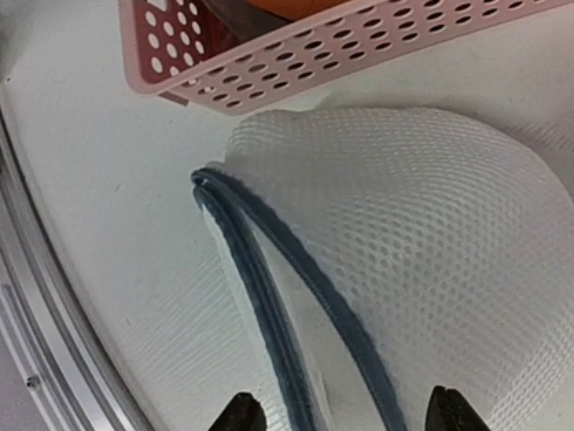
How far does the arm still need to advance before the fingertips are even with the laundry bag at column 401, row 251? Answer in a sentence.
To be level with the laundry bag at column 401, row 251, the gripper must still advance 5.3 centimeters.
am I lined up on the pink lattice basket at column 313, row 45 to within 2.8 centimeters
nope
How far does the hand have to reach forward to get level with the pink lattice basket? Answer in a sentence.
The forward distance from the fingertips along the gripper's pointing direction to the pink lattice basket is 15.8 centimeters.
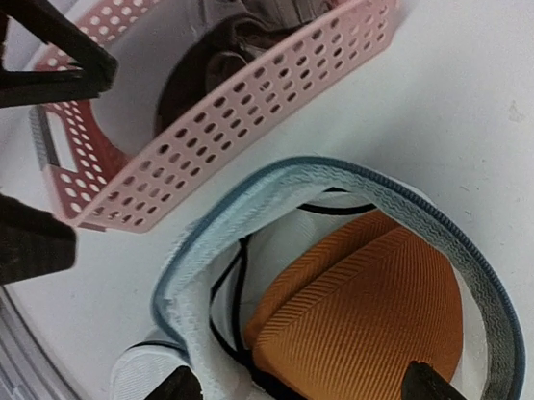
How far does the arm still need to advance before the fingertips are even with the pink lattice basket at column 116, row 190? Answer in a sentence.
To be level with the pink lattice basket, the gripper must still advance 11.0 centimeters.
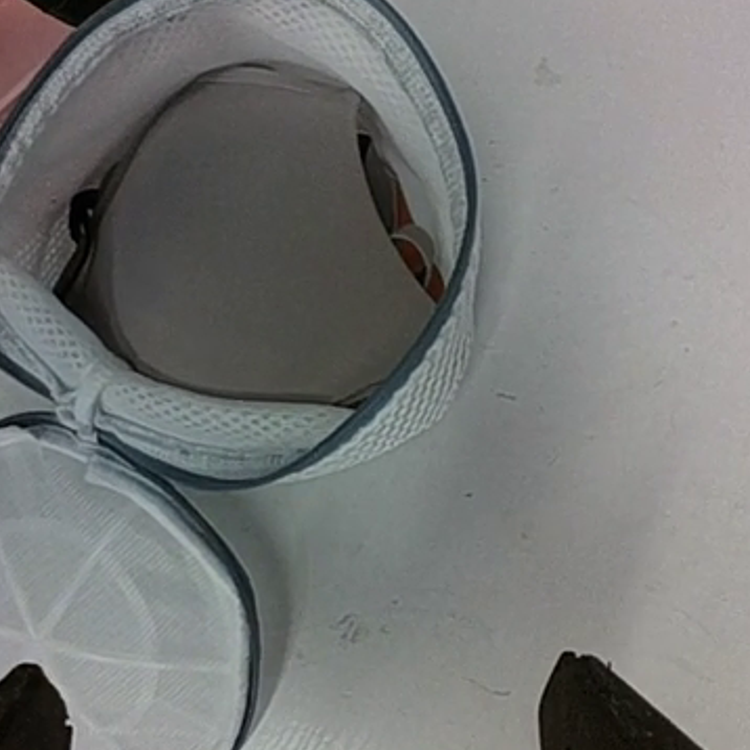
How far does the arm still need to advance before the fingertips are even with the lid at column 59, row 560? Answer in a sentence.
To be level with the lid at column 59, row 560, the gripper must still advance 11.5 centimeters.
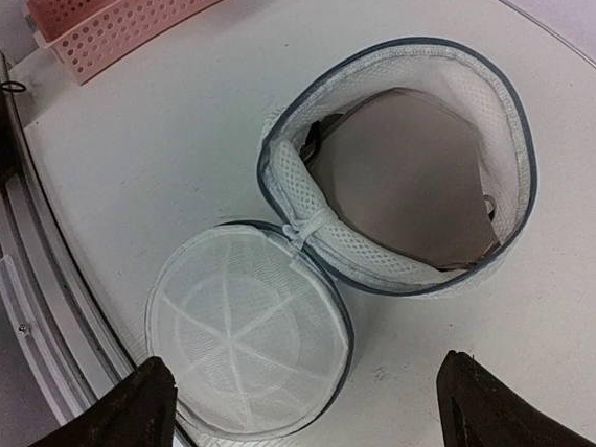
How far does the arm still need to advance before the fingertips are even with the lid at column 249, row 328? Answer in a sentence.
To be level with the lid at column 249, row 328, the gripper must still advance 10.0 centimeters.
